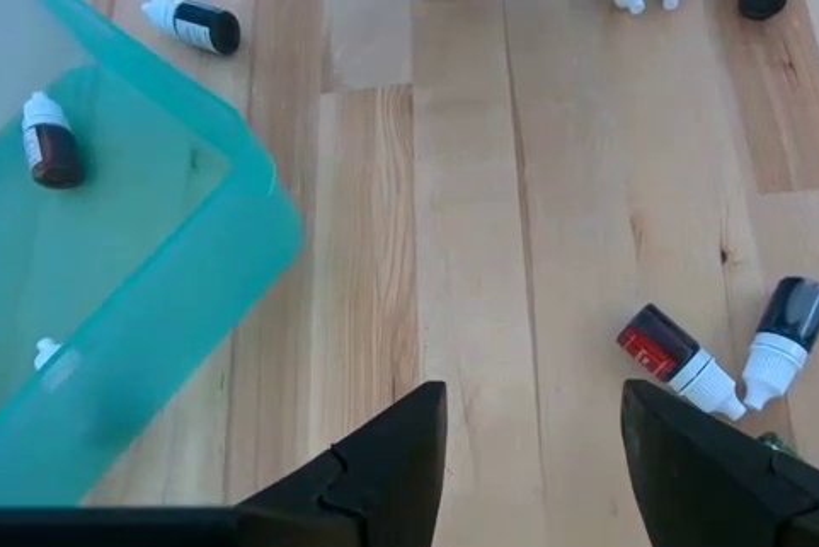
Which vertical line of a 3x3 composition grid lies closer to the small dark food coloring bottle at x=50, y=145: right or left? Left
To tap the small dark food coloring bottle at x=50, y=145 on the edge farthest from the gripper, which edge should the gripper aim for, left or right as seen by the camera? Left
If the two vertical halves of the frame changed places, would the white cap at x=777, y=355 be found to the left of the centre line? Yes
